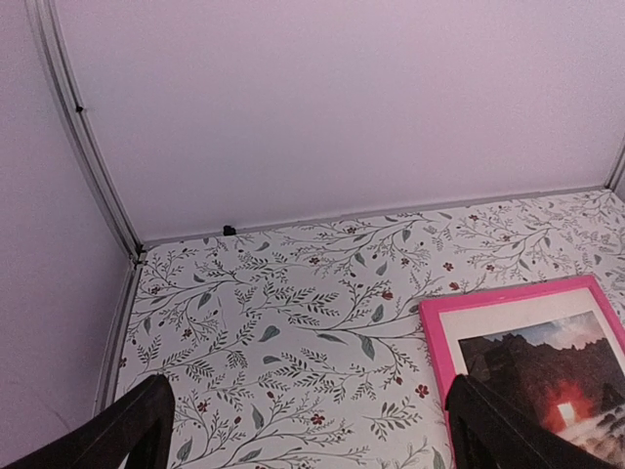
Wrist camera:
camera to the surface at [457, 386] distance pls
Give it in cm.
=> That's 8.9 cm.
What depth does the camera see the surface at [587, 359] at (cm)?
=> The camera is 32.9 cm from the surface at [587, 359].
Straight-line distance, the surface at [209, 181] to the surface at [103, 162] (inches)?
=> About 7.5 in.
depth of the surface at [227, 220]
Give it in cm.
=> Depth: 59.7 cm.
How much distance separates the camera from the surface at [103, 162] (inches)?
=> 18.9 in, roughly.
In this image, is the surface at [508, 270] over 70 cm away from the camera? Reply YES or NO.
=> NO
